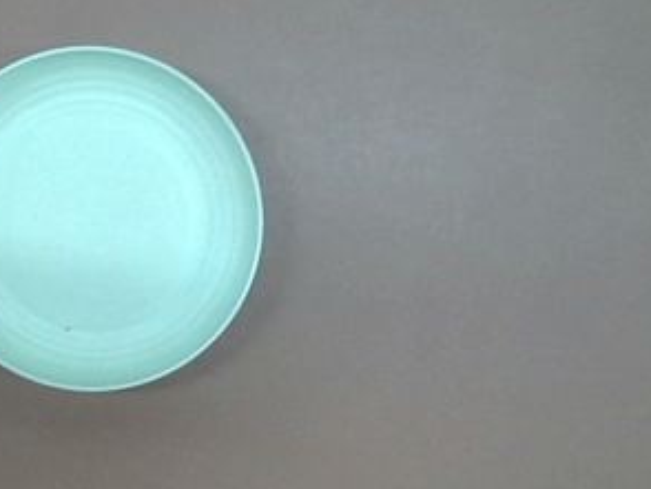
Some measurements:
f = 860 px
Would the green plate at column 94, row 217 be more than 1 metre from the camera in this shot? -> no
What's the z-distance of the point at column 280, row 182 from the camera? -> 0.592 metres
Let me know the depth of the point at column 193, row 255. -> 0.579 metres
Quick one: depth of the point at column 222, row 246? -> 0.578 metres
